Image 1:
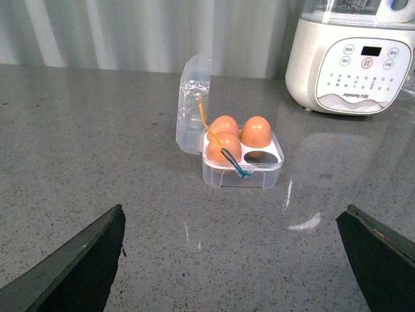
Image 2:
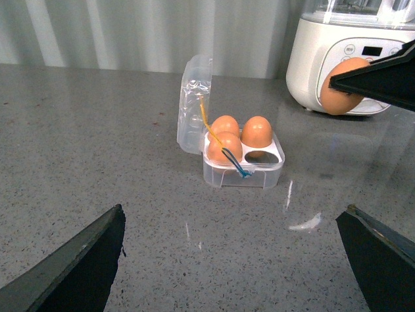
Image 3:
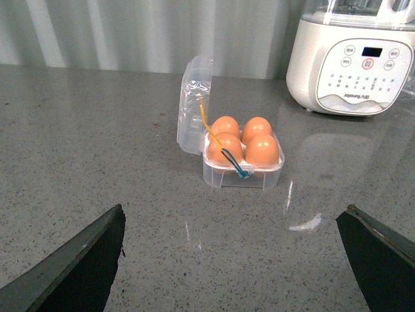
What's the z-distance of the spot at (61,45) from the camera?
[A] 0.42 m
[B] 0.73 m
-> B
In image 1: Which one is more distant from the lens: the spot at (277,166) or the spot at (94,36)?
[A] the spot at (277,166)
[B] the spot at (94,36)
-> B
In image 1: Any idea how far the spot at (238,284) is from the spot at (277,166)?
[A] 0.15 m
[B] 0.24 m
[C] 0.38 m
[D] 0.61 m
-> A
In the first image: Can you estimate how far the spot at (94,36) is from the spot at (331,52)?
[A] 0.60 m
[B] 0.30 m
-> A
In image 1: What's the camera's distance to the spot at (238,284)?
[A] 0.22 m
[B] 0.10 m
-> A
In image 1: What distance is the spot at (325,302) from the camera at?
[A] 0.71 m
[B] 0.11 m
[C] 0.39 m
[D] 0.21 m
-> D
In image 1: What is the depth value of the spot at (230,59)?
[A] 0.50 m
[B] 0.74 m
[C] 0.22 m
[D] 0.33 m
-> B
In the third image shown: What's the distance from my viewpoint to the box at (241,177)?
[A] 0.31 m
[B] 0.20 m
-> A
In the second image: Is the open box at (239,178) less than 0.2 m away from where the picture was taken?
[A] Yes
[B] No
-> B
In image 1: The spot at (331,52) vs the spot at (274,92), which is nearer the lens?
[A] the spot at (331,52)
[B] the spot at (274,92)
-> A
